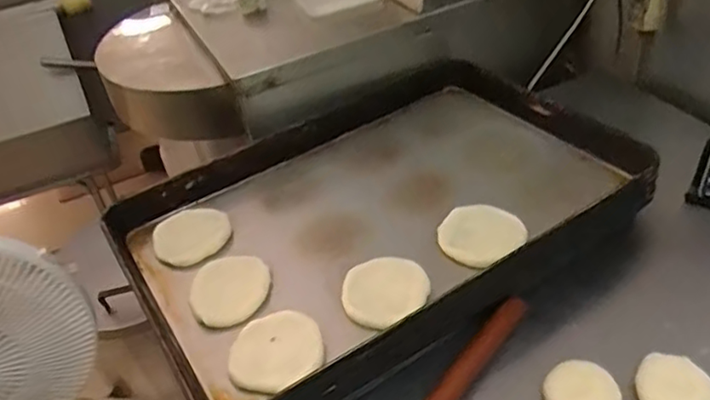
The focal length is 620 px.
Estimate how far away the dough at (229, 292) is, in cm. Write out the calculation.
Opposite edges: (189, 292), (269, 292)
True size ≈ 9.1 cm
Size in pixels = 269 - 189 = 80 px
Depth = focal length × true size / size in pixels = 620 × 9.1 / 80 = 70.5 cm
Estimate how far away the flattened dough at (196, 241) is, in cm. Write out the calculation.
Opposite edges: (154, 252), (229, 218)
True size ≈ 10.5 cm
Size in pixels = √((229 - 154)² + (252 - 218)²) = 82 px
Depth = focal length × true size / size in pixels = 620 × 10.5 / 82 = 79.4 cm
